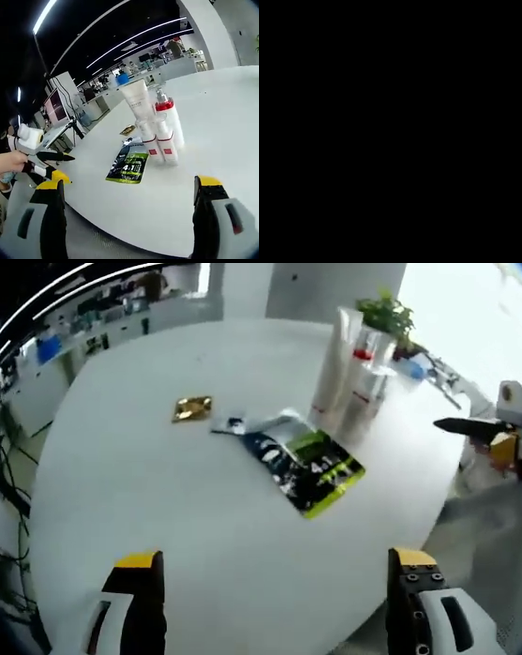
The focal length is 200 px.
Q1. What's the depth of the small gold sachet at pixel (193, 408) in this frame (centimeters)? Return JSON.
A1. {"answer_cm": 30.5}

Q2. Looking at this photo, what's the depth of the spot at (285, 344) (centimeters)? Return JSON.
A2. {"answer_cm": 58.4}

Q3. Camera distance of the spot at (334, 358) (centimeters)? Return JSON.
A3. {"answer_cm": 21.1}

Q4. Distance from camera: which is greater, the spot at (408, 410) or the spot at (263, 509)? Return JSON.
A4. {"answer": "spot at (408, 410)"}

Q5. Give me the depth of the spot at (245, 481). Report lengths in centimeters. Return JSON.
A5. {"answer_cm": 22.4}

